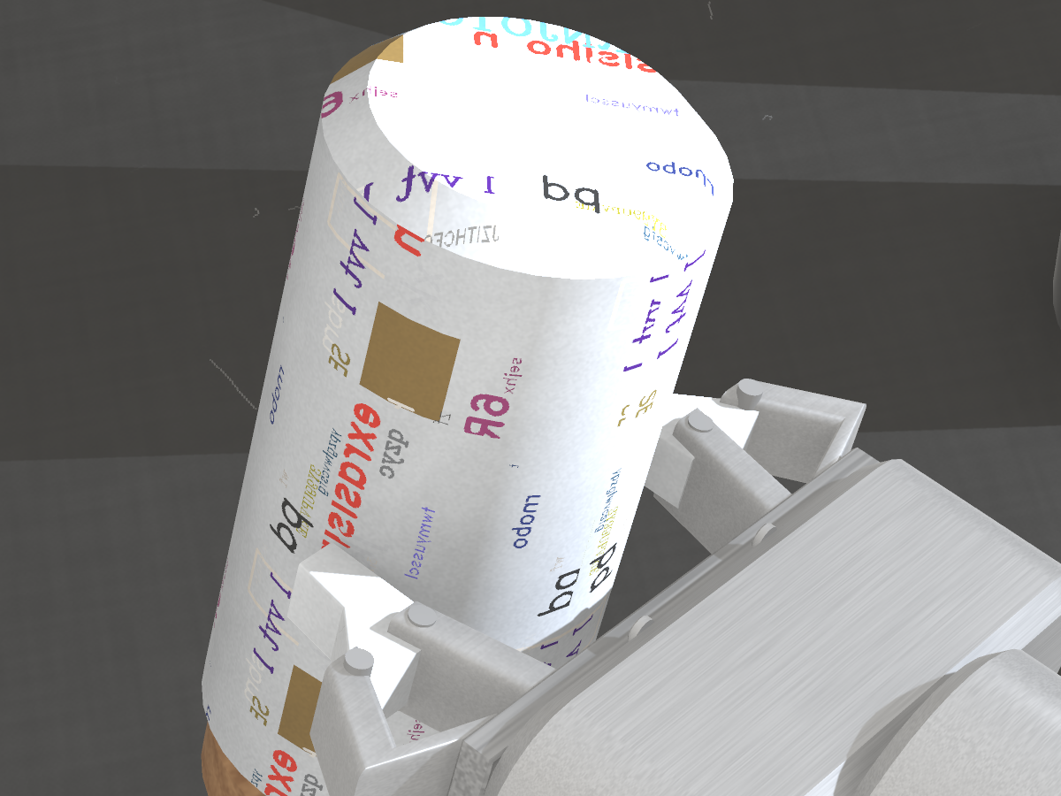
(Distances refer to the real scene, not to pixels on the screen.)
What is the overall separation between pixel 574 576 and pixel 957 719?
73mm

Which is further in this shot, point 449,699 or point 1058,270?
point 1058,270

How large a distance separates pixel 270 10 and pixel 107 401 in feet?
0.530

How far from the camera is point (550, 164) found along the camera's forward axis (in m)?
0.496

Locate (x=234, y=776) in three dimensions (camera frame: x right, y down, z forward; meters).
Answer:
(-0.051, 0.066, 0.574)

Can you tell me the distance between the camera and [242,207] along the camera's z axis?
3.304ft

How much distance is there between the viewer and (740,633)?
0.509m

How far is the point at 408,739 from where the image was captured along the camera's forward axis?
54.5cm

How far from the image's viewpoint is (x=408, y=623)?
0.510 metres

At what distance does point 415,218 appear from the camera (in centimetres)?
48.6

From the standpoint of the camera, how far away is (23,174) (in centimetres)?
101.8

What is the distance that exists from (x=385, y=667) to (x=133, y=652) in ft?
1.361

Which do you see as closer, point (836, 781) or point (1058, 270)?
point (836, 781)

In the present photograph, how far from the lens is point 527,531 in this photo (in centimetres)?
51.9

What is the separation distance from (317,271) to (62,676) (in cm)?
42.2

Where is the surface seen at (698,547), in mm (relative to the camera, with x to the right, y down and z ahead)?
(47, 42, 926)

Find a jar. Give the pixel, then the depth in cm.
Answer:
(463, 359), 49.5 cm

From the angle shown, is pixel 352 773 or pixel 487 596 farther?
pixel 487 596
